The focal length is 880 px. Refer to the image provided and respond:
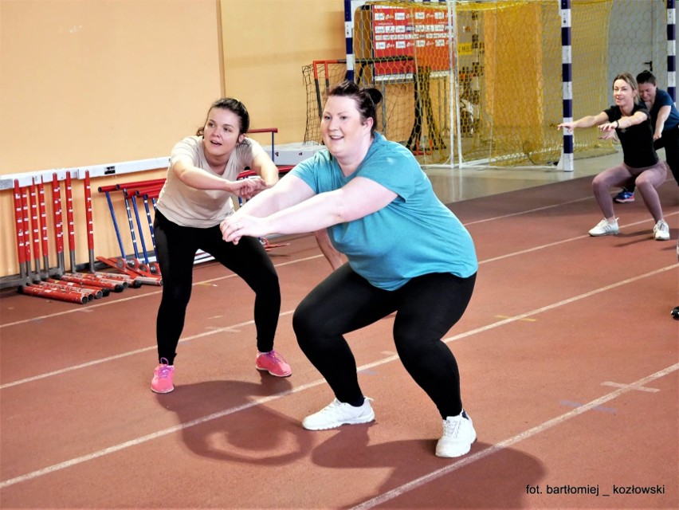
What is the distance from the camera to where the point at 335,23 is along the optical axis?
13930 millimetres

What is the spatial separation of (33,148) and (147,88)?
1246mm

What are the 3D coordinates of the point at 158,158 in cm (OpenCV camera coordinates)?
(-166, -89, 808)

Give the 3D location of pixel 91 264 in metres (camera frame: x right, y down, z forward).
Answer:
(-2.13, 0.09, 7.54)

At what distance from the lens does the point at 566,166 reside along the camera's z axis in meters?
12.5

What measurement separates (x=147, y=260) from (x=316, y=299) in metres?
4.33

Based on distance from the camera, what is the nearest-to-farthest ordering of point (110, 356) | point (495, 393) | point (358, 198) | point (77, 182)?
point (358, 198) → point (495, 393) → point (110, 356) → point (77, 182)

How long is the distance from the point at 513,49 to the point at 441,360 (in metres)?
10.9

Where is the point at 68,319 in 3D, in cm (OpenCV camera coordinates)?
(-189, 45, 615)

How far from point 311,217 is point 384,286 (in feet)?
1.80

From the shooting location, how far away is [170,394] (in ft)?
14.7

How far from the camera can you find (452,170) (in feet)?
44.5

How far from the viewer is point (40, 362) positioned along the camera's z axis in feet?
16.9

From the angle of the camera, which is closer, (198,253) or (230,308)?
(230,308)

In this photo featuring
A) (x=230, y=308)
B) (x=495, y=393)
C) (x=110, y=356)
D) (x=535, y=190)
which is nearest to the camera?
(x=495, y=393)

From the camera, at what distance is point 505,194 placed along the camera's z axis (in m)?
11.0

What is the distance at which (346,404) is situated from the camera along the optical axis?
12.8 ft

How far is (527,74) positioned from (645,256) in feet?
22.8

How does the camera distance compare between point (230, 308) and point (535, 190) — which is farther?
point (535, 190)

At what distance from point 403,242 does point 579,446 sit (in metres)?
1.10

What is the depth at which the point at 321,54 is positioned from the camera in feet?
45.3

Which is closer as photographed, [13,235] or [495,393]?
[495,393]

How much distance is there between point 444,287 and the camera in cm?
349
